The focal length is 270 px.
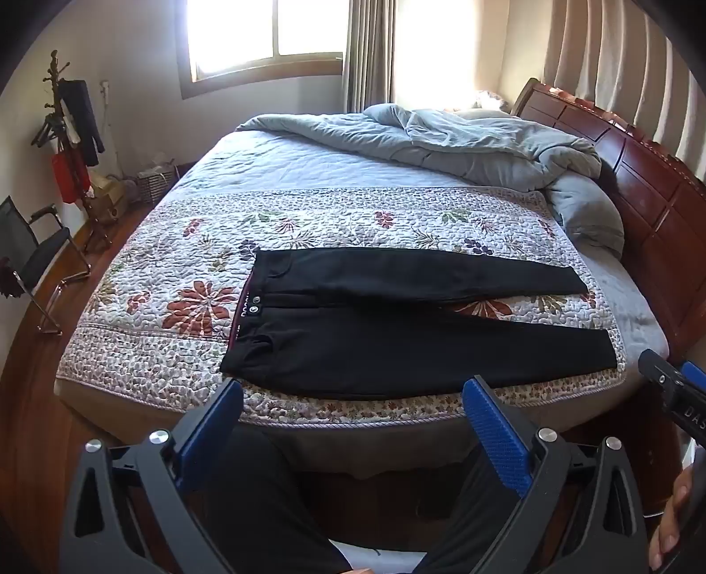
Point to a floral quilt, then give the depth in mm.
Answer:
(176, 273), 609 mm

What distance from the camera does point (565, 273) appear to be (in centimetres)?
64.2

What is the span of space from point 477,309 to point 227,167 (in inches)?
47.80

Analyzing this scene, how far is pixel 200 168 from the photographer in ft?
3.718

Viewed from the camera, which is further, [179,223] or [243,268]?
[179,223]

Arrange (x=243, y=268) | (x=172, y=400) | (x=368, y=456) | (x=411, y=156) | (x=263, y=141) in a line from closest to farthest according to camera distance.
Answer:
1. (x=172, y=400)
2. (x=368, y=456)
3. (x=243, y=268)
4. (x=411, y=156)
5. (x=263, y=141)

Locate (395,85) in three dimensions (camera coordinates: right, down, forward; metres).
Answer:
(0.329, -1.569, 1.672)

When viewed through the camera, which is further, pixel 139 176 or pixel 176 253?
pixel 139 176

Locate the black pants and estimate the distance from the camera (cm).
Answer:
(398,344), 49.0 cm

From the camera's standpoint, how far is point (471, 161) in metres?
0.956

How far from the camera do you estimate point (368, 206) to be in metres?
0.855

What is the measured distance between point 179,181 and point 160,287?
0.792m

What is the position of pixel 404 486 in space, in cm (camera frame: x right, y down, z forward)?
(16.1, 61.1, 66.7)

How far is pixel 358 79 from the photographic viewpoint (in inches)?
63.56

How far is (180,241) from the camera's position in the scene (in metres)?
0.708

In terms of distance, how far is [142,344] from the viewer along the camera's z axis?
463 mm

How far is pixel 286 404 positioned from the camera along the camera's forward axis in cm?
41.7

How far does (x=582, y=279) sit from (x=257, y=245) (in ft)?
3.207

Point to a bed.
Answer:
(638, 318)

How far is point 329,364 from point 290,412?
4.26 inches
